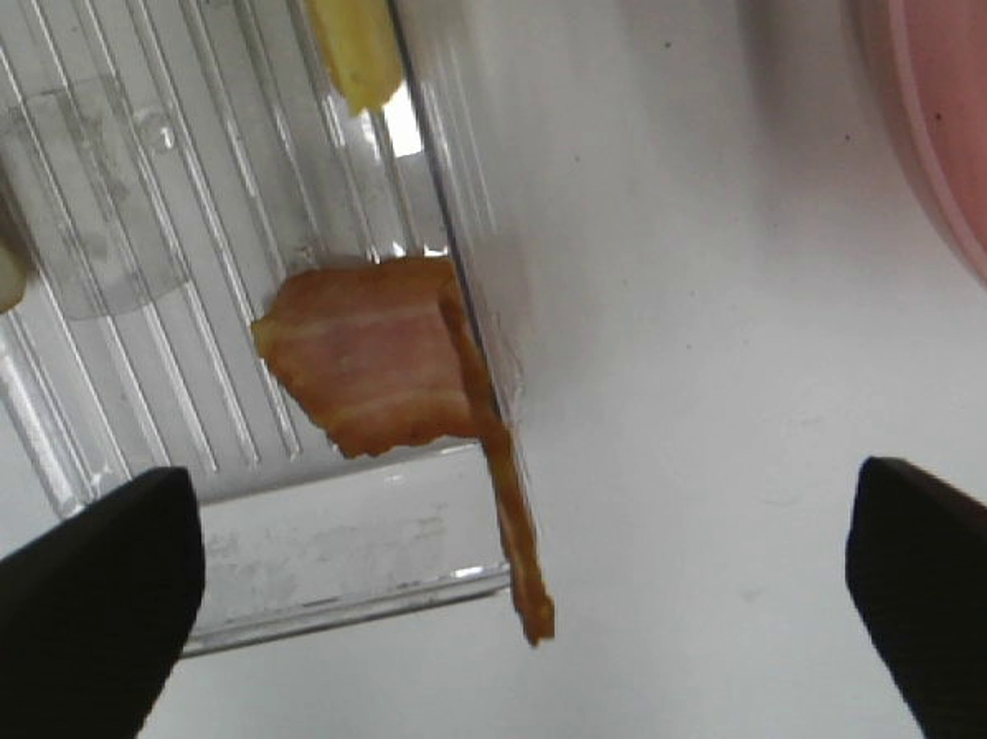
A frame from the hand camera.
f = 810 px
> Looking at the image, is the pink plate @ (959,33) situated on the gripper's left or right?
right
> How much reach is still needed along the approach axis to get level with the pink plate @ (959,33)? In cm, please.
8.1 cm
